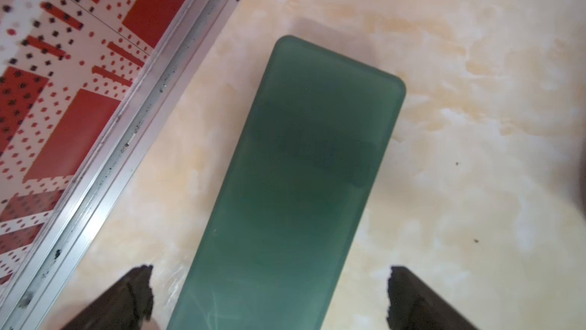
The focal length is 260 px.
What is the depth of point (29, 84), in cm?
13.6
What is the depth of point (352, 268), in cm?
14.3
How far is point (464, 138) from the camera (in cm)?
14.3
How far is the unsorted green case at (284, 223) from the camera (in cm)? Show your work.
True span ≈ 6.7 cm
Edges: (217, 198), (348, 248)
Span in the image = √((348 − 217)² + (248 − 198)²) = 140 px
Depth = focal length × true span / span in the image = 260 × 6.7 / 140 = 12.4 cm
